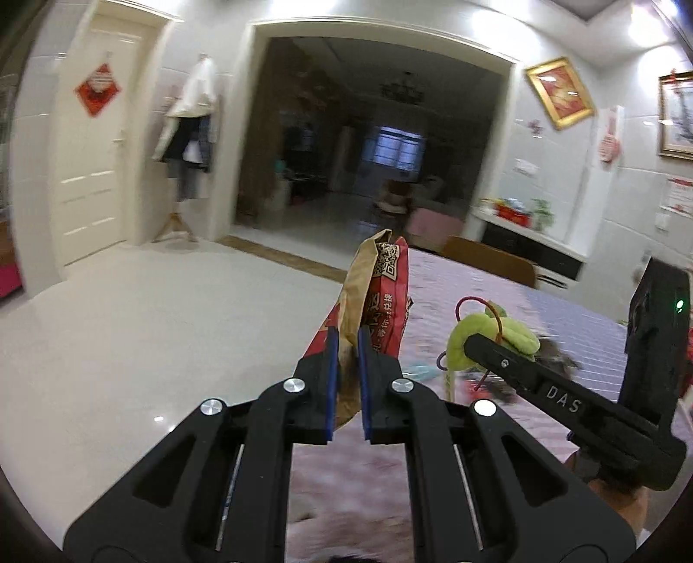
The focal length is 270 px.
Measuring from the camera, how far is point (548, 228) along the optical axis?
153.2 cm

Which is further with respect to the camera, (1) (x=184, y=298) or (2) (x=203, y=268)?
(2) (x=203, y=268)

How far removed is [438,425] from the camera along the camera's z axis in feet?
0.206

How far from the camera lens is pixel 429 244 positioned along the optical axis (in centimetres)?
326.1

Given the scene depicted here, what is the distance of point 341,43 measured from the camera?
106.91 inches

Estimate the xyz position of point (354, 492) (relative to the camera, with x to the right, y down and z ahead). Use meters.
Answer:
(0.005, 0.200, 0.176)

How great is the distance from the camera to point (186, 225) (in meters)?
2.130

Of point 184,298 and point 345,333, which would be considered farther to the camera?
point 184,298

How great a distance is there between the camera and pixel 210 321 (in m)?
1.315

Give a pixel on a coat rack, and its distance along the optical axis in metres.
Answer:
[190, 143], 1.595 metres

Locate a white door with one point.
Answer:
(95,169)

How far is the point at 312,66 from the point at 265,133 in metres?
1.565

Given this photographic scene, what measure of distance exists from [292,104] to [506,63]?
3.040 m

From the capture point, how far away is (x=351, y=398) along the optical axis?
0.389 feet

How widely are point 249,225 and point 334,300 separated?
5.298 feet

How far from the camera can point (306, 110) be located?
12.420 feet

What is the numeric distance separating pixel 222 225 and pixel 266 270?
2.625ft

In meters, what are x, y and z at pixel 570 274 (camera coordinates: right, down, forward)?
(1.520, 0.042, 1.365)

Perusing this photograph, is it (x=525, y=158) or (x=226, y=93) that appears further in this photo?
(x=226, y=93)

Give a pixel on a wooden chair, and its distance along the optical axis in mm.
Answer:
[489,259], 906 mm
